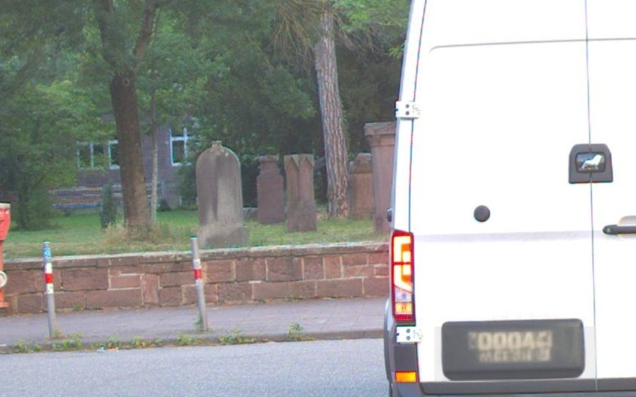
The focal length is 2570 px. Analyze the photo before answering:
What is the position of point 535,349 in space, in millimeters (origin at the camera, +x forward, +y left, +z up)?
(11746, -995, -688)

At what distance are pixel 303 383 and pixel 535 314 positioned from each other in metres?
7.99

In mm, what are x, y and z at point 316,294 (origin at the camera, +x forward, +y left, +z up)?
(28480, 9, -1054)

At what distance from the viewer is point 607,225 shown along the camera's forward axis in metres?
11.7

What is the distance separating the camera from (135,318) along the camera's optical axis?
2801 centimetres

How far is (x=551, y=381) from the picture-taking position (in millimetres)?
11707

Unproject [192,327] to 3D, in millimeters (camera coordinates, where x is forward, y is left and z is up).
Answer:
(26767, 1307, -1334)

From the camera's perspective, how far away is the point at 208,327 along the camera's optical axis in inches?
1051

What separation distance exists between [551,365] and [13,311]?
1745cm

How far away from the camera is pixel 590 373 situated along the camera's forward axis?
1172cm

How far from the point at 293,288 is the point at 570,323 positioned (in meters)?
16.9

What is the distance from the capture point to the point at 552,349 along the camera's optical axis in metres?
11.7

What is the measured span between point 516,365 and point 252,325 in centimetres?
1493

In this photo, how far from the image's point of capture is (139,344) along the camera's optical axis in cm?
2537

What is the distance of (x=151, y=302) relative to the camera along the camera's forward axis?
2865 centimetres

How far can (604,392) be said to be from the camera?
11.7 m
